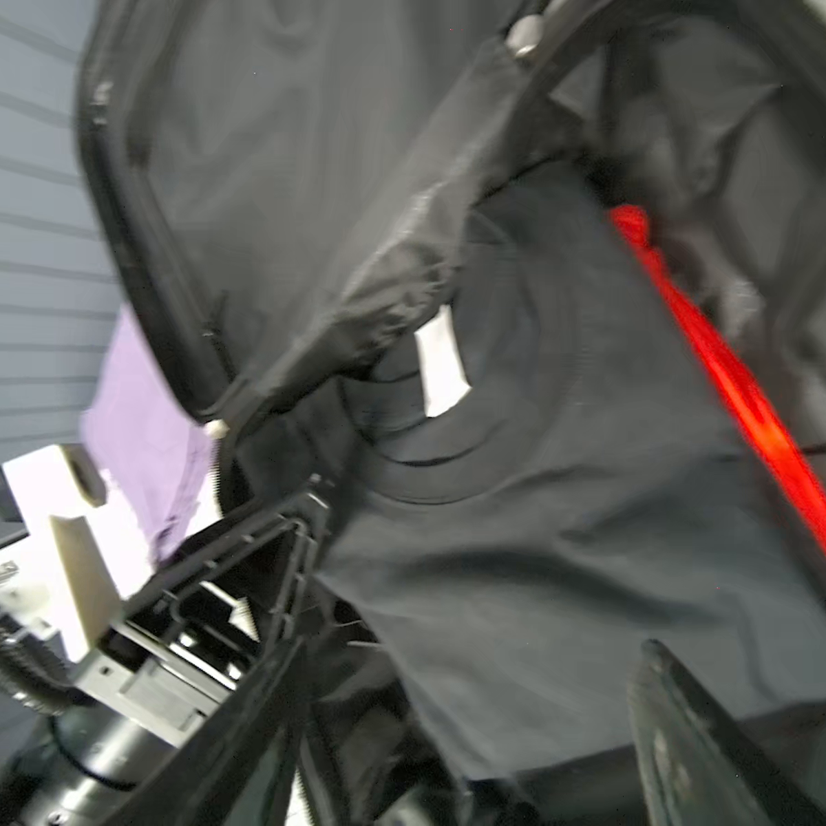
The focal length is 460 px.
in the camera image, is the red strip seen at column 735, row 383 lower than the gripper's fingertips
no
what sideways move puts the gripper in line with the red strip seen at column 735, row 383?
right: 4.5 inches
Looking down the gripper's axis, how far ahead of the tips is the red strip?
4.6 inches
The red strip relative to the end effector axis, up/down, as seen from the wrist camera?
up: 0.2 inches
